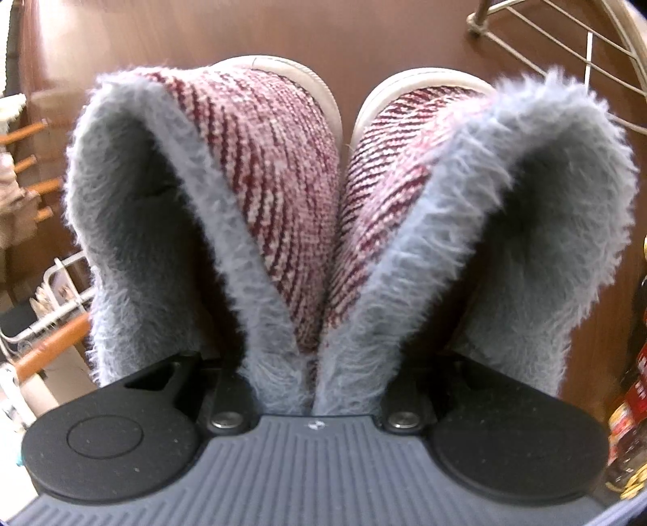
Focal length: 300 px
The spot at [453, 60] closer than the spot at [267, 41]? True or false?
True.
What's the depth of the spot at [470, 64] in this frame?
16.6 inches.
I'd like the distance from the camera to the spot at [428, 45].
17.1 inches.
